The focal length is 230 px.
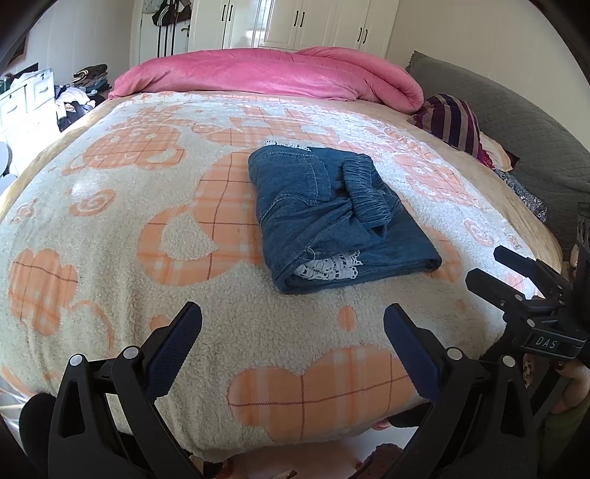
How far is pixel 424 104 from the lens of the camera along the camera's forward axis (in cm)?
99.5

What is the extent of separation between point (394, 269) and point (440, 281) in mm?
72

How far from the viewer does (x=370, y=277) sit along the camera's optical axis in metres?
0.193

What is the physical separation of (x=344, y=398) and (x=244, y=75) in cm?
90.2

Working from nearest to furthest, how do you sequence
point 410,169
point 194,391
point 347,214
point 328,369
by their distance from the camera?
point 194,391 → point 328,369 → point 347,214 → point 410,169

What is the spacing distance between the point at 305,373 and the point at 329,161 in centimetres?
21.1

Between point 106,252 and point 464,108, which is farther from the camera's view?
point 464,108

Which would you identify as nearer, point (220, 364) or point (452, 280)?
point (220, 364)

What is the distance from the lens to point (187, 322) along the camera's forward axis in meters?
0.091

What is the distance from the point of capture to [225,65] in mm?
614

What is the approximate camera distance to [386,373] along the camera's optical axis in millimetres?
148

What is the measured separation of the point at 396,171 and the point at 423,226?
15.4cm

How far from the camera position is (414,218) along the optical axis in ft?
0.938

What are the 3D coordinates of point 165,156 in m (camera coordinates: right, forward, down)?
(-0.191, 0.282, -0.130)

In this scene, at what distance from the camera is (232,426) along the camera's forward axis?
0.371 ft

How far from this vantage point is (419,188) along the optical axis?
1.170ft

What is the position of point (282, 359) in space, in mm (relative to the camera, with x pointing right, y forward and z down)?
(-7, 143, 81)

